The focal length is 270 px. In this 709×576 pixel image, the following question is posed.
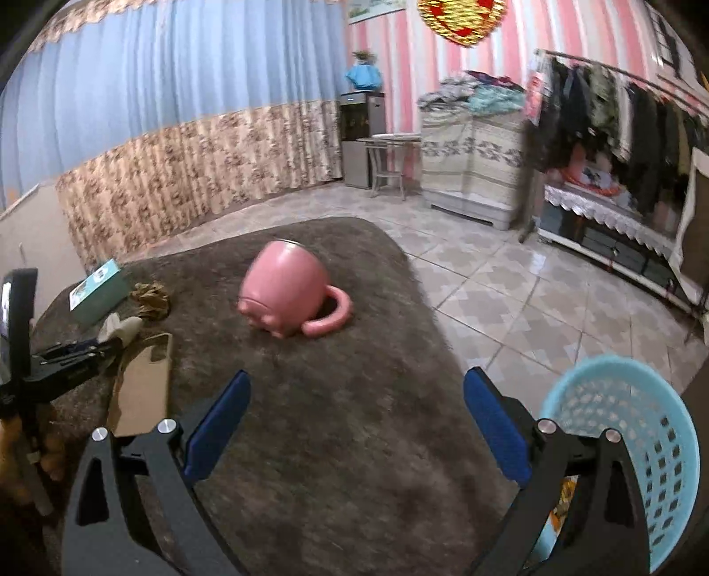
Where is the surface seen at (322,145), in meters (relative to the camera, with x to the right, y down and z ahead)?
(-0.346, -1.523, 2.562)

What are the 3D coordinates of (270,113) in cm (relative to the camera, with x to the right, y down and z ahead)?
(-79.0, -165.4, 206.2)

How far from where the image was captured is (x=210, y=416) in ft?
0.238

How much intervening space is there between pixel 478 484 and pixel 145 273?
0.483 m

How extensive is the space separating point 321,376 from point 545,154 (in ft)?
5.543

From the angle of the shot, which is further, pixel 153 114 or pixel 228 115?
pixel 228 115

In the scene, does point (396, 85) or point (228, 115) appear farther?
point (396, 85)

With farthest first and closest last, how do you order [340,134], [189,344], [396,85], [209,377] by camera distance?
1. [340,134]
2. [396,85]
3. [189,344]
4. [209,377]

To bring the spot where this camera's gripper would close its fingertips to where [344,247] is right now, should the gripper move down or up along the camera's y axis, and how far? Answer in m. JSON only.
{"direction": "up", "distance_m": 0.093}

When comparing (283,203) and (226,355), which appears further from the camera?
(283,203)

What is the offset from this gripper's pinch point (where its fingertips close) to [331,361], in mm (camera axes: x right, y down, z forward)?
(-20, 18, 79)

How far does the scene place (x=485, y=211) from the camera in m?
1.687

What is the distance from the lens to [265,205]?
2366 millimetres

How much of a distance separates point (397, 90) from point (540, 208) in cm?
171.3

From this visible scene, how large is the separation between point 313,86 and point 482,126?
1.758 m

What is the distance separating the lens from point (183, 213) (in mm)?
1942

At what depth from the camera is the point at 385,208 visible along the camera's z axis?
2079mm

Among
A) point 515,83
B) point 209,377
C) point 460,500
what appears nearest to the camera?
point 460,500

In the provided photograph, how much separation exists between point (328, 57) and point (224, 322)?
305.3cm

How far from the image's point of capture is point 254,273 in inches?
8.91

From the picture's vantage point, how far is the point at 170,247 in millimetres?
1771

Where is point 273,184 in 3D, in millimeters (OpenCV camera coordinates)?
(-810, -1054, 2465)

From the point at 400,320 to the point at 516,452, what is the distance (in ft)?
0.602

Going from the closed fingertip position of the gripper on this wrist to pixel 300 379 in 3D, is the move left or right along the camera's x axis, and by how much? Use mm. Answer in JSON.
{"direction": "left", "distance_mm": 43}

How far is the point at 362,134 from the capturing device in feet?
7.695

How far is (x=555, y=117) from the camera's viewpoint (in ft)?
3.187

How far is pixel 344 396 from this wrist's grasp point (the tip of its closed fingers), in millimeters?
66
